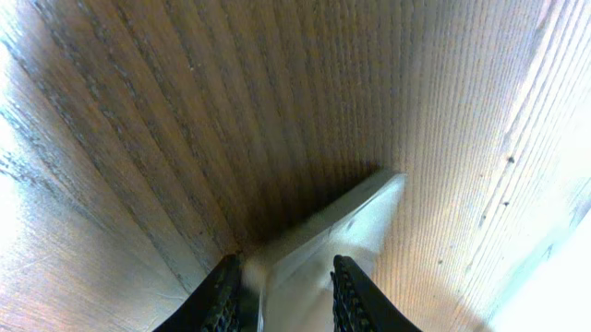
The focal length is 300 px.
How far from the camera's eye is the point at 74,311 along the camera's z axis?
8.4 cm

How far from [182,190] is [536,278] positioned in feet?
2.785

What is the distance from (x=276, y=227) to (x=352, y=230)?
0.038m

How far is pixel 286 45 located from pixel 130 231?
6.5cm

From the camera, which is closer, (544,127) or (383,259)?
(383,259)

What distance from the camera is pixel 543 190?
0.944 ft

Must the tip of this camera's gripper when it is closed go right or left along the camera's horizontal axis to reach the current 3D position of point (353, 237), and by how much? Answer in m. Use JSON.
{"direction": "right", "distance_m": 0.026}

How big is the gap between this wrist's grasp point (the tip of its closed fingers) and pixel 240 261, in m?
0.024

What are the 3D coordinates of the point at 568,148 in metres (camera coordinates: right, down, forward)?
(0.236, -0.015, 0.259)

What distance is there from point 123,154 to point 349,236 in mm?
95

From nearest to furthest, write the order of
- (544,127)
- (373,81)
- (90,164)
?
1. (90,164)
2. (373,81)
3. (544,127)

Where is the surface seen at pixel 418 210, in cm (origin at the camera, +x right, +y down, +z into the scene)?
(6.7, 2.4, 16.5)

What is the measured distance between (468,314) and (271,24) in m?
0.506

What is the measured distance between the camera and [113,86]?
0.061 m

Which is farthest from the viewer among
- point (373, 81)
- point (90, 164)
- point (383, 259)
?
point (383, 259)

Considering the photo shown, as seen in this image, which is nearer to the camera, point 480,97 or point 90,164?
point 90,164

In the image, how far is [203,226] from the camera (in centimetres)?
9.3

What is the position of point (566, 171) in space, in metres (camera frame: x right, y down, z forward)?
(0.268, 0.005, 0.297)

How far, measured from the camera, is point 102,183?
7.0 cm

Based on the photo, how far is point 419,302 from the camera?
0.856 feet

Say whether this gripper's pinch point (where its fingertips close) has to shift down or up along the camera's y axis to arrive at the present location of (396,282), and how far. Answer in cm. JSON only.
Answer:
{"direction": "down", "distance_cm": 4.7}

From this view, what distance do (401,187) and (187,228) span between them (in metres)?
0.097

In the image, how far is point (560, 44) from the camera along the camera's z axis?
154 millimetres

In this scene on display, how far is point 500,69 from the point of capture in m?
0.136

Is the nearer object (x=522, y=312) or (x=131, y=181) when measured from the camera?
(x=131, y=181)

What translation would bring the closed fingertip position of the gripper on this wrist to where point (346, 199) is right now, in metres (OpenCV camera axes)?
(0.021, -0.020, 0.026)

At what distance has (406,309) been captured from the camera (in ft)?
0.829
